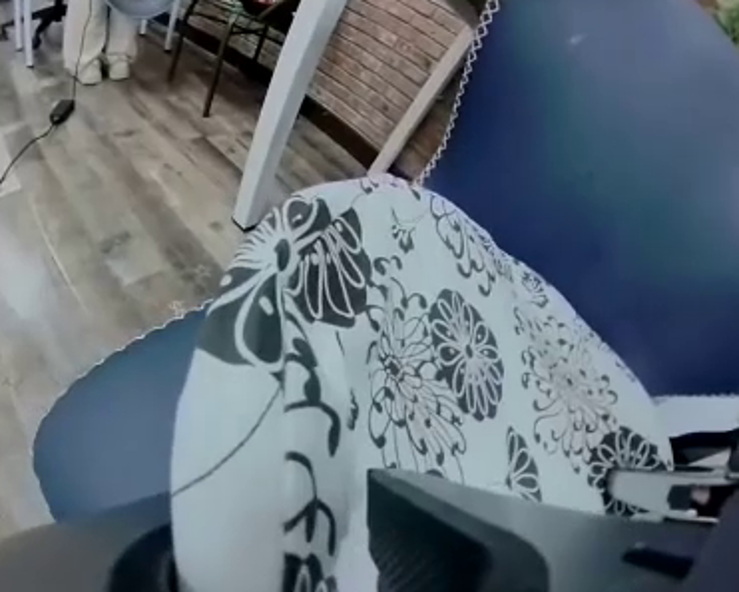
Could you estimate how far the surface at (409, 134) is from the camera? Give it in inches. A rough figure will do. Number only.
44
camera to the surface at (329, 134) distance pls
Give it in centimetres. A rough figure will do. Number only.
128
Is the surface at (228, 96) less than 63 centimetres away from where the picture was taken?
No
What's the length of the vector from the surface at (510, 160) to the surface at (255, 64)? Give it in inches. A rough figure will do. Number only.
63
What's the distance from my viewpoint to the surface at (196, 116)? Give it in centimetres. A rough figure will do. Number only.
90
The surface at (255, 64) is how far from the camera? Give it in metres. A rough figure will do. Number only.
1.26
